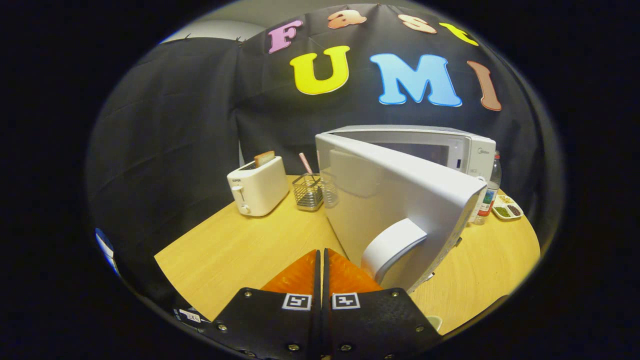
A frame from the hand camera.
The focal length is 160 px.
* **point (345, 120) camera distance:** 64 cm
* **point (227, 279) camera range:** 25 cm
* **nearer the camera, point (277, 129) or point (257, 228):** Point (257, 228)
* **point (267, 236) camera distance:** 39 cm
* **point (272, 84) depth value:** 67 cm
